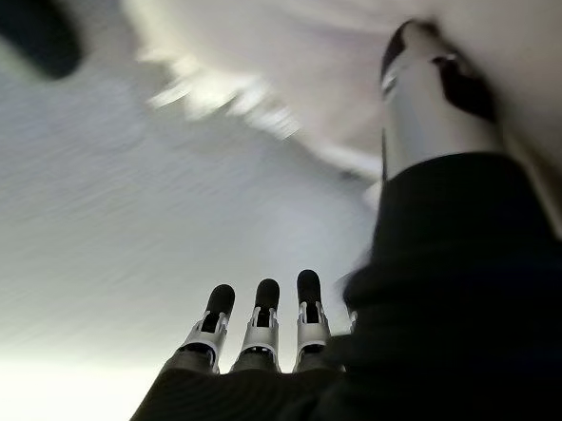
- Which is nearer in depth, the point at 138,391 or the point at 42,82?
= point at 42,82
- What's the z-distance of the point at 161,66 from the camera? Report lengths in centimetres. Just the number.
= 26.0
- What's the distance from my viewpoint to the point at 43,13? Report lengths in centimetres. Just the number.
= 22.2
- Depth of the point at 39,71 from the viewer? Report lengths in centimetres. Just the number.
= 23.7
